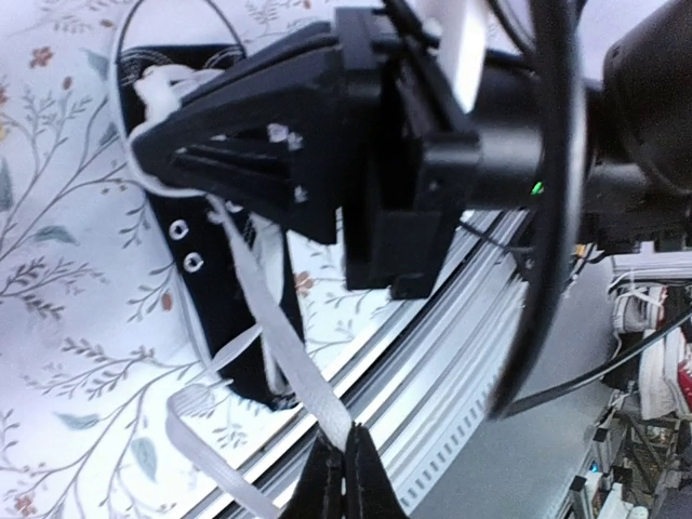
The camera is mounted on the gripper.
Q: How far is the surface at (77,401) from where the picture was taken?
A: around 15.8 cm
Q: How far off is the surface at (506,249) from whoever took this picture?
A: around 36.2 cm
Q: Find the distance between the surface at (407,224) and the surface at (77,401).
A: around 19.9 cm
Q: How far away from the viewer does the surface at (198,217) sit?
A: around 16.8 cm
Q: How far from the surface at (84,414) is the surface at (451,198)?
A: around 21.3 cm
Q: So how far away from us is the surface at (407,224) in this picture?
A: around 8.6 cm
